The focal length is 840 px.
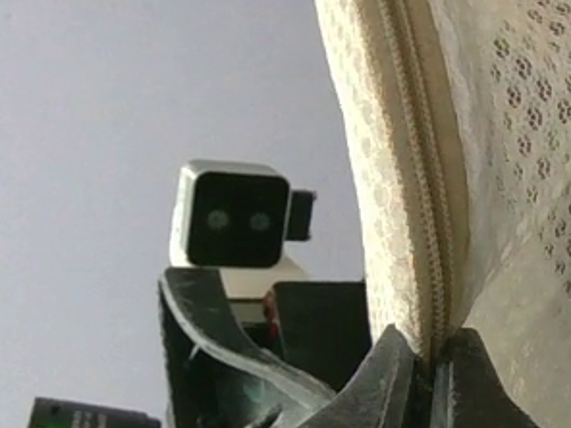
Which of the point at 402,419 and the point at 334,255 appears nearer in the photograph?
the point at 402,419

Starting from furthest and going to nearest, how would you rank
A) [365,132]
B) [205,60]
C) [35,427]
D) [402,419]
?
[205,60]
[35,427]
[365,132]
[402,419]

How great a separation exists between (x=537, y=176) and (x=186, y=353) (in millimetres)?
204

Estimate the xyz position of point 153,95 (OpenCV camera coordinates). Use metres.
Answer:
(-0.109, -0.102, 0.768)

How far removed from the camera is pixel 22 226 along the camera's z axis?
0.793m

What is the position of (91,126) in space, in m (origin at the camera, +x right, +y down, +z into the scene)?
(-0.160, -0.075, 0.775)

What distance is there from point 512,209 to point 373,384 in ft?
0.111

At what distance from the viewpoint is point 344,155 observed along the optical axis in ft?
2.526

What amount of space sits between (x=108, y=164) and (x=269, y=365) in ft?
1.787

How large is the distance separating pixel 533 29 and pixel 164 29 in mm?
665

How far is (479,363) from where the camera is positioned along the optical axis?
11.5cm

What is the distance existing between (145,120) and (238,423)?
519 mm

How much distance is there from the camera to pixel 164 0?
2.471ft

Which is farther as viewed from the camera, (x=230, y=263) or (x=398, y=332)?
(x=230, y=263)

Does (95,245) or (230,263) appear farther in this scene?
(95,245)

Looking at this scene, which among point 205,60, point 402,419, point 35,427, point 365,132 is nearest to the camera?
point 402,419

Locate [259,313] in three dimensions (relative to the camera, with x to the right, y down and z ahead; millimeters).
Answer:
(-9, 40, 343)

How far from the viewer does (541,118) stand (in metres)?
0.118

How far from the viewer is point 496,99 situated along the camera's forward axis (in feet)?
0.387

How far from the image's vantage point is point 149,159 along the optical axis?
77.8 centimetres

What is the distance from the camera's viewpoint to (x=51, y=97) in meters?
0.772

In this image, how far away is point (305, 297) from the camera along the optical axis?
1.142ft

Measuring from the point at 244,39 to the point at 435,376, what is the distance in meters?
0.663
